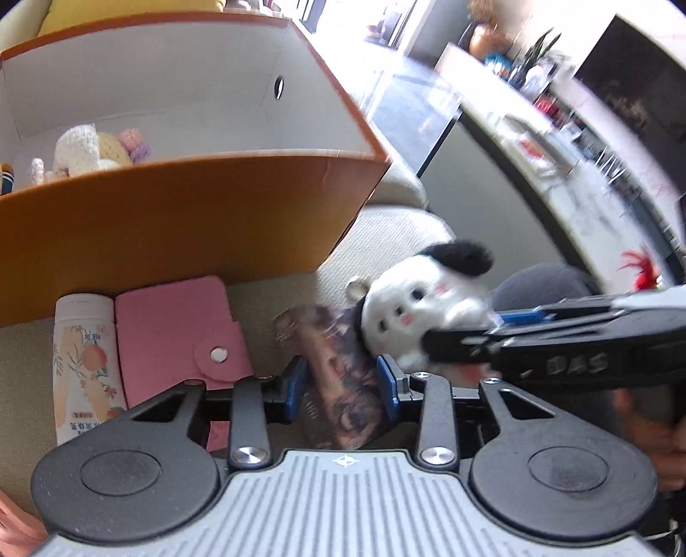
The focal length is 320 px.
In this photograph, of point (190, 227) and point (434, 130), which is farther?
point (434, 130)

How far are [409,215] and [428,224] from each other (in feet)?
0.078

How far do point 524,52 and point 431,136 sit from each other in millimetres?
1396

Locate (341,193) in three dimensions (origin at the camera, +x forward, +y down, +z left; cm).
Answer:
(15.2, -4.9, 0.1)

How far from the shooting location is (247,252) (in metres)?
0.171

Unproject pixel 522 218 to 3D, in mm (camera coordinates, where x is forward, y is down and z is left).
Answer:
(604, -162, -382)

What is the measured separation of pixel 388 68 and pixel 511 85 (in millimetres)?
852

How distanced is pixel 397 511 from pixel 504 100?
2341 mm

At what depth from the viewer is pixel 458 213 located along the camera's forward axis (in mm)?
754

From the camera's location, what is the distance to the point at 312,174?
131 mm

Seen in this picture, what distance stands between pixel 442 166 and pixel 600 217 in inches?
17.61

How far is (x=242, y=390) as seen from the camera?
0.094 metres

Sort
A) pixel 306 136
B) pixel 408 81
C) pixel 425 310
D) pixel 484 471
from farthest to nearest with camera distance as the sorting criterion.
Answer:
pixel 408 81, pixel 306 136, pixel 425 310, pixel 484 471

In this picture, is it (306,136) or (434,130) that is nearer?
(306,136)

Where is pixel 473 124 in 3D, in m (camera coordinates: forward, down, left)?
(0.641, -0.401, -0.306)

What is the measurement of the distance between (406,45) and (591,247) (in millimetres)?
2355

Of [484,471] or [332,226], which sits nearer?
[484,471]

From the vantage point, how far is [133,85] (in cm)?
19.4

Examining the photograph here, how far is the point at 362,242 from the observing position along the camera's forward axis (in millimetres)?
271

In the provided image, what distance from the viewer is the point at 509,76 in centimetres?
161.9

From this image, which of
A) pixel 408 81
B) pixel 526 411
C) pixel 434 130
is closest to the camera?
pixel 526 411

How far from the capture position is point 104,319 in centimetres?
13.6

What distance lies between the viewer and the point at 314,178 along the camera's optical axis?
0.134m
